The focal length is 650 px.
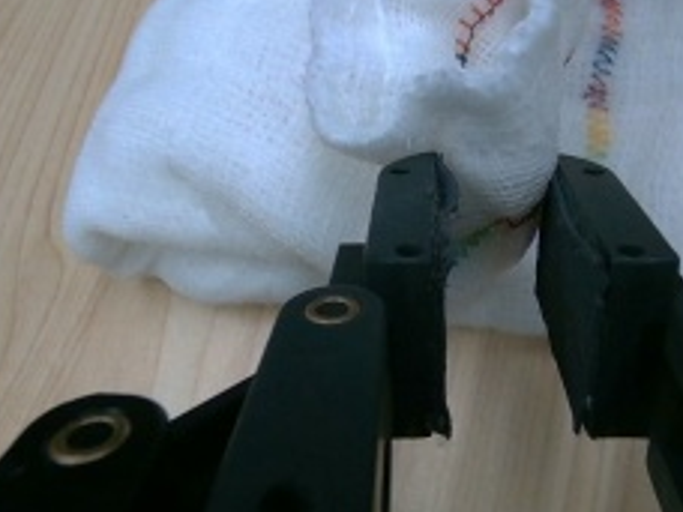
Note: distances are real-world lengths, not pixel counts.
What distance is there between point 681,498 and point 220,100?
0.337 feet

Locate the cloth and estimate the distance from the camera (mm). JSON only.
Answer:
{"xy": [471, 61], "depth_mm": 87}

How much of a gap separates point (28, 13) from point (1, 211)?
0.068 meters

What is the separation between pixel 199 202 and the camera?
0.131 meters

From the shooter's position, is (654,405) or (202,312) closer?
(654,405)

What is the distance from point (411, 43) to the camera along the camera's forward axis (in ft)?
0.296

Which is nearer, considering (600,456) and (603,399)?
(603,399)

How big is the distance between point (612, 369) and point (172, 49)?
10.9 cm

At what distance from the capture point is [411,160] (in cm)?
8.9

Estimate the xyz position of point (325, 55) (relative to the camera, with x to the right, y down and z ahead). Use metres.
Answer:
(-0.002, -0.029, 0.092)

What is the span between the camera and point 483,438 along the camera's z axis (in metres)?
0.126

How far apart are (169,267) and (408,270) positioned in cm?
9.0

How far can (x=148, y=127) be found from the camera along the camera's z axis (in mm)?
132

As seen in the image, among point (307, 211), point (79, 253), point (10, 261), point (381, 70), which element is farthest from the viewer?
point (10, 261)

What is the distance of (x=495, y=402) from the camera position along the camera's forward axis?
0.127 metres

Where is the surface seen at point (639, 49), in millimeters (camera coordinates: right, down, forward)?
(66, -46, 134)

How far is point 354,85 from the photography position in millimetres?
91

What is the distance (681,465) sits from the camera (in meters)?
0.067
